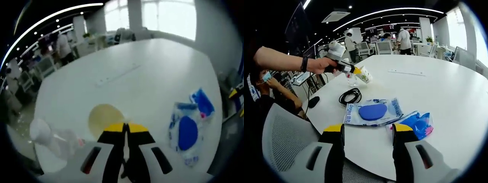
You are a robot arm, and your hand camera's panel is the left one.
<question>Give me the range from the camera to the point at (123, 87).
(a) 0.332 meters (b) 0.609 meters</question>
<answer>a</answer>
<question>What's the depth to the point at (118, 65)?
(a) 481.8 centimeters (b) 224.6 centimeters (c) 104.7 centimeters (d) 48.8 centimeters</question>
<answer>d</answer>
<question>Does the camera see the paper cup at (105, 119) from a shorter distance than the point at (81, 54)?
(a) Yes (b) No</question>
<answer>a</answer>
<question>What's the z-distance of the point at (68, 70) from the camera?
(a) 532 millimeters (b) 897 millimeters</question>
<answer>a</answer>
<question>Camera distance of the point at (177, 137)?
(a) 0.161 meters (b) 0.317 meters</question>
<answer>a</answer>
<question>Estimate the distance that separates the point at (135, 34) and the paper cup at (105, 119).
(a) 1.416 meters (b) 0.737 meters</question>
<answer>a</answer>
